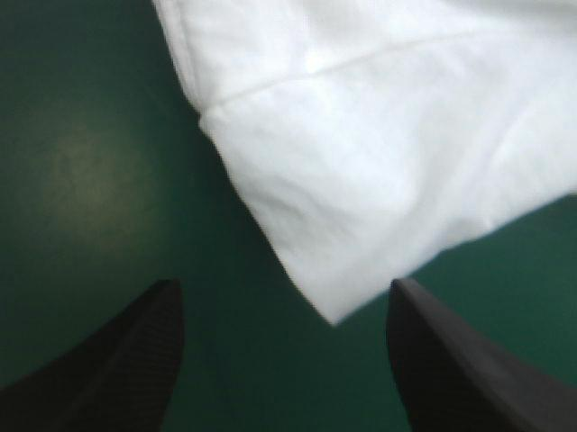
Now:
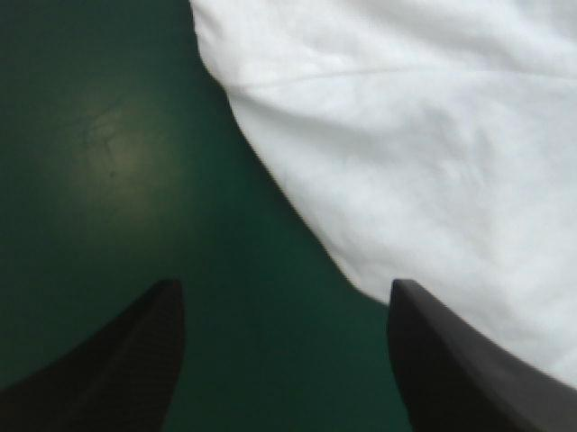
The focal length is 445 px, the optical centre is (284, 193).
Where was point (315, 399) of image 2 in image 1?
[260, 380]
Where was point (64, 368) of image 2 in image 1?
on the gripper
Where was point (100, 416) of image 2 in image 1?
on the gripper
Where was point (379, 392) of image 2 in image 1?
[327, 366]
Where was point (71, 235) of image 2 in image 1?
out of view
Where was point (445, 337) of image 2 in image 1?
on the gripper
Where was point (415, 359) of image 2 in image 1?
on the gripper
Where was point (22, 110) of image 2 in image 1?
out of view
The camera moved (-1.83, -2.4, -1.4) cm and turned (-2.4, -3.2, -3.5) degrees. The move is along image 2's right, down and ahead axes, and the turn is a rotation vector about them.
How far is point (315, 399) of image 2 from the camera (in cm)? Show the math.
In image 1: (260, 380)
Lens distortion: small
Corrected for the turn = (260, 380) rotated by (2.4, 3.2, 3.5) degrees = (274, 357)
Parallax in y = 357 − 399 = -42 px
Pixels from centre = 357 − 193 = 164 px
Depth = (focal length × move down − pixels from centre × move ahead) / parallax = (445 × (-2.4) − 164 × (-1.4)) / (-42) = (-1068 − (-229.6)) / (-42) = -838.4 / (-42) = 20.0 cm
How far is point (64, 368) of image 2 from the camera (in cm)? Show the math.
In image 1: it moves with the camera, so can't triangulate
Estimated depth ≈ 7.6 cm
